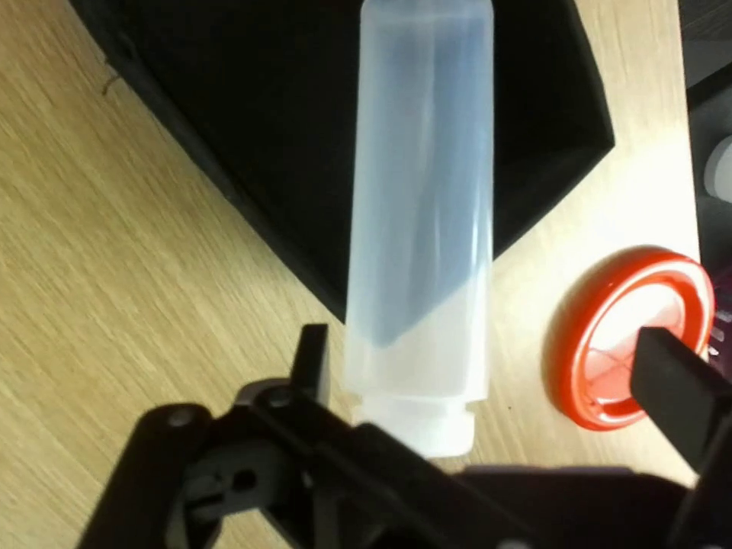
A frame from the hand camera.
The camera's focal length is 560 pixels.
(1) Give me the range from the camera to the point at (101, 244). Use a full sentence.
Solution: The estimated depth of the point at (101, 244) from the camera is 0.230 m.
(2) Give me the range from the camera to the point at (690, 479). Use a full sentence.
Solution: The estimated depth of the point at (690, 479) from the camera is 0.494 m.
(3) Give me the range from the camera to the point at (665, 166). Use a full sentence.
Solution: The estimated depth of the point at (665, 166) from the camera is 0.338 m.
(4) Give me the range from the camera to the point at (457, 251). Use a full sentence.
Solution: The estimated depth of the point at (457, 251) from the camera is 0.179 m.
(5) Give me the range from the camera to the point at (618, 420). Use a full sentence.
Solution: The estimated depth of the point at (618, 420) from the camera is 0.393 m.
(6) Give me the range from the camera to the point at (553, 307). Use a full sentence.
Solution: The estimated depth of the point at (553, 307) from the camera is 0.345 m.
